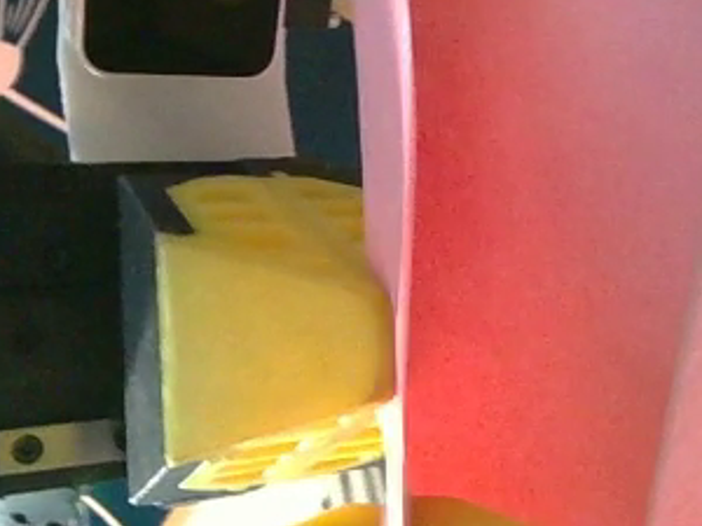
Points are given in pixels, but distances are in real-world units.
What is the distance between point [284, 400] and point [239, 291], measured point to point?
=> 1.6 centimetres
What is the distance between point [108, 230] and point [108, 370], measured point to point?
A) 1.4 centimetres
B) 0.7 centimetres
C) 2.8 centimetres
D) 5.6 centimetres
=> C
What is the distance between point [492, 106] and point [237, 302], measured point to point?
A) 4.3 centimetres
B) 2.8 centimetres
C) 1.8 centimetres
D) 6.5 centimetres
=> A
point [239, 291] further than 6 centimetres from cam
A) No
B) Yes
=> B
Checking: how far is point [237, 302] from my camera right now?
A) 12.5 centimetres
B) 55.2 centimetres
C) 26.3 centimetres
=> A
What's the camera's distance to point [410, 508]?
A) 8.5 centimetres
B) 5.9 centimetres
C) 4.0 centimetres
=> A
the depth at point [492, 106]?
A) 11.6 centimetres
B) 23.5 centimetres
=> A
